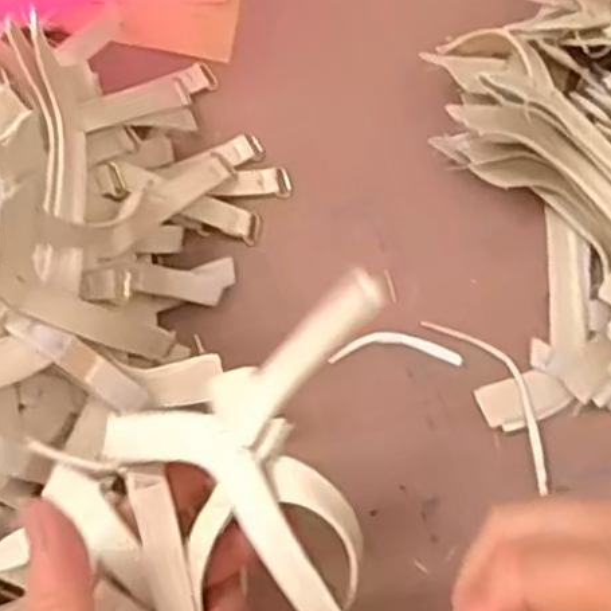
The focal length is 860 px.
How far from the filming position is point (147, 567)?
296 mm

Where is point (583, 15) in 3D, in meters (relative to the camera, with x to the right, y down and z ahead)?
(0.130, -0.137, 0.413)

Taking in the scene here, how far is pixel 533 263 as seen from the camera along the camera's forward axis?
17.40 inches

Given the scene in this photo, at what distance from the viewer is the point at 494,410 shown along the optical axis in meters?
0.416

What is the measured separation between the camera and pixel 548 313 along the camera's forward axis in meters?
0.433

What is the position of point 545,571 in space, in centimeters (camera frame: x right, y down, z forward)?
(6.5, 7.3, 25.0)

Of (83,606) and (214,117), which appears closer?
(83,606)

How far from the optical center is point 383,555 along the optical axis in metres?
0.395

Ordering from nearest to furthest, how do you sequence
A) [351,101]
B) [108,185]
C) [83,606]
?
[83,606], [108,185], [351,101]

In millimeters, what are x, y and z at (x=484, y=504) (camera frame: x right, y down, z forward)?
(78, 88, 401)

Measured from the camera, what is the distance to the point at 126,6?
450 millimetres

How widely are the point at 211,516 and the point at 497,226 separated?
9.07 inches

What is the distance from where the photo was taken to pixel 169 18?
45.3 cm

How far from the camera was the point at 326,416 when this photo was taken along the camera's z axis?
1.347 feet

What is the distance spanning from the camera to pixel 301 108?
0.456m

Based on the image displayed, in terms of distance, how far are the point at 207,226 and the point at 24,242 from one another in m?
0.130

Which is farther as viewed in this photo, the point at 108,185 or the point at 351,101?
the point at 351,101

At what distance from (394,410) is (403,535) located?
56 millimetres

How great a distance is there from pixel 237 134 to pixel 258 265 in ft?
0.236

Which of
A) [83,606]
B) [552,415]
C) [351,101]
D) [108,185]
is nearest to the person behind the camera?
[83,606]

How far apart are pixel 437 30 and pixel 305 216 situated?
13.6 centimetres

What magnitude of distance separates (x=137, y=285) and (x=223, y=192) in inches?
2.83

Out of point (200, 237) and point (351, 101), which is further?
point (351, 101)
